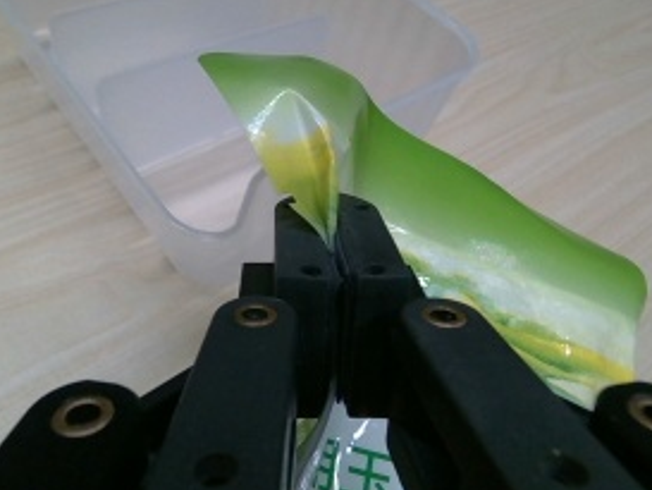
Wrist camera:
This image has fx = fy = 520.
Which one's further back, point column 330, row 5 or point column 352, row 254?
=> point column 330, row 5
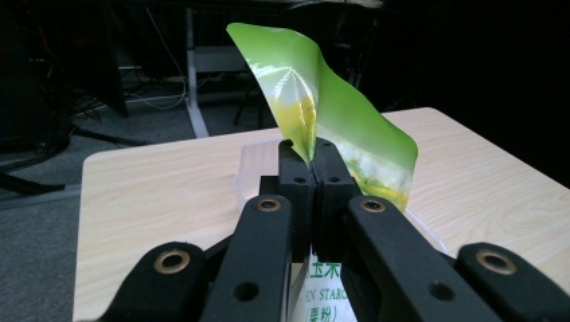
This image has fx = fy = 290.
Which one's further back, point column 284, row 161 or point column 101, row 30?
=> point column 101, row 30
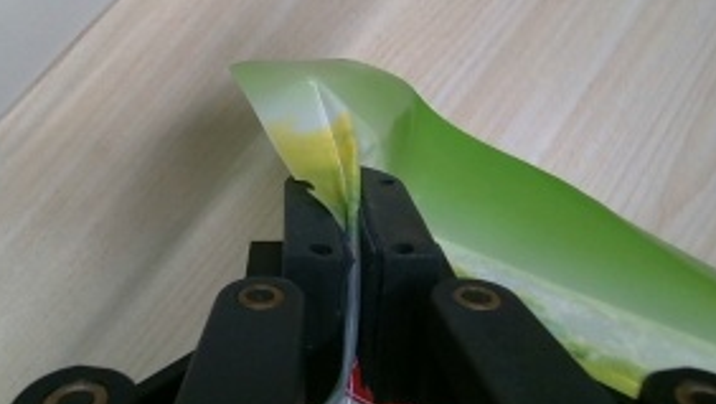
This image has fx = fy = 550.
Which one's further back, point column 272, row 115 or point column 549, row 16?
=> point column 549, row 16
